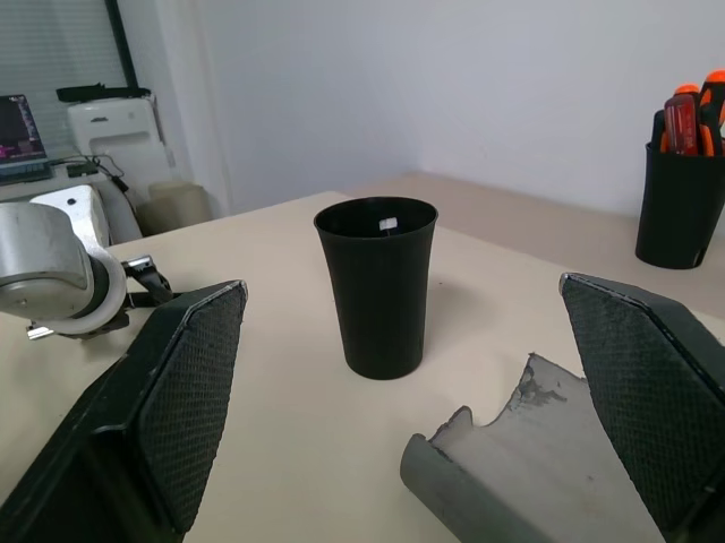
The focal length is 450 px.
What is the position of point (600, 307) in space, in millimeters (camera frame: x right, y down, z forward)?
(46, 7, 85)

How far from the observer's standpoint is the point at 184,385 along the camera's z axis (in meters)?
0.07

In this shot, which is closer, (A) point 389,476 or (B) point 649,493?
(B) point 649,493

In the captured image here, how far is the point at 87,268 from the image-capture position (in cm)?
28.3

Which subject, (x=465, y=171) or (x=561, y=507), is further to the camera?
(x=465, y=171)

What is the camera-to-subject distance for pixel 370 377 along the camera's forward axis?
32.2 cm

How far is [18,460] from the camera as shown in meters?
0.28

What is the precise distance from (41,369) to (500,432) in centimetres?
35.4

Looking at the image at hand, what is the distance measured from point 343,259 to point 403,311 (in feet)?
0.18

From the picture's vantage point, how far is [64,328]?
30.1 centimetres

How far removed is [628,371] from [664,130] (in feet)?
1.50

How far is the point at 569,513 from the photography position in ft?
0.72

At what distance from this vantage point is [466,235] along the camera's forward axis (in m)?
0.55

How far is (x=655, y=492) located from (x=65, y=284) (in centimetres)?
28.7

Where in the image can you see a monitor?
(22, 136)

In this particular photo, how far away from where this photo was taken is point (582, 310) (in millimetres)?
92

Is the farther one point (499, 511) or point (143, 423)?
point (499, 511)

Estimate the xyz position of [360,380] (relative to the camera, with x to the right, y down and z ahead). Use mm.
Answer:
(1, 79, 323)
